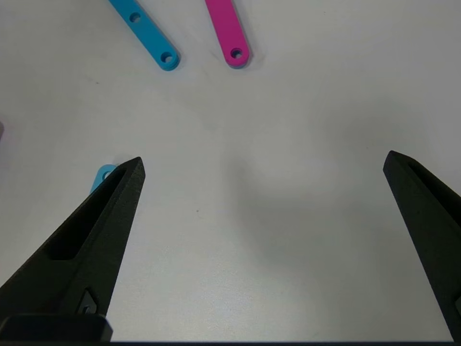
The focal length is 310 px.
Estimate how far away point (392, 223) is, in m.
0.213
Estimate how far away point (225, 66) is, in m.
0.252
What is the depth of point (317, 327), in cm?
20.5
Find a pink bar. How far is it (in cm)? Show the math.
Location: (226, 23)
Opposite edges: (217, 35), (242, 27)
Size in the image = √((242 − 217)² + (35 − 27)²) = 26 px
Physical size ≈ 2.0 cm
Depth = focal length × physical size / size in the image = 310 × 2.0 / 26 = 23.8 cm
